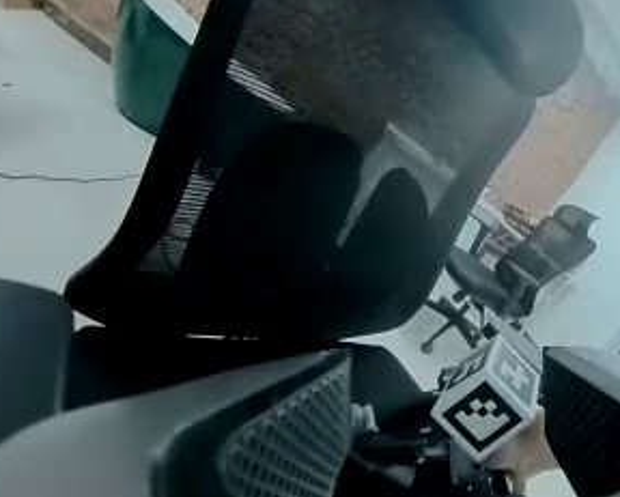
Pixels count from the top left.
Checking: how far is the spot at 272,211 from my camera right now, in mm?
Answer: 363 millimeters
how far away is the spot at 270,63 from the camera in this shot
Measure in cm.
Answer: 28.1 centimeters
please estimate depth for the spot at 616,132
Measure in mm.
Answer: 2030 millimeters
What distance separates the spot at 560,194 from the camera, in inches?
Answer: 99.5 inches
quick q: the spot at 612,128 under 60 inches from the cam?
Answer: no
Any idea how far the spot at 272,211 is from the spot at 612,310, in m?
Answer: 2.662 meters
